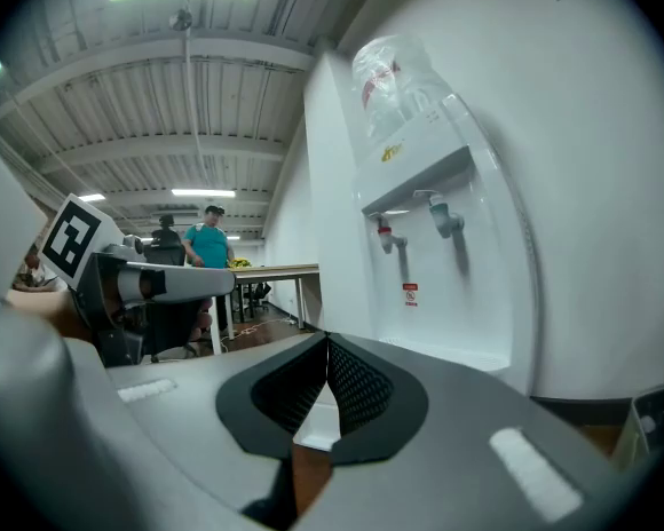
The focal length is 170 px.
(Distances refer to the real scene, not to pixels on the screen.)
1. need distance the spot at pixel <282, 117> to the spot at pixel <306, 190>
140.8cm
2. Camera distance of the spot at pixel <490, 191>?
15.6cm
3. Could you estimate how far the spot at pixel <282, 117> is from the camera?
200.6cm
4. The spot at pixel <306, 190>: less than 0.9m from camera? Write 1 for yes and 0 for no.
0
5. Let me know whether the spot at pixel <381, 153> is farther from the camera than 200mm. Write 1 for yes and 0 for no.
1
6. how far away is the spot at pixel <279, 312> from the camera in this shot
335.5cm
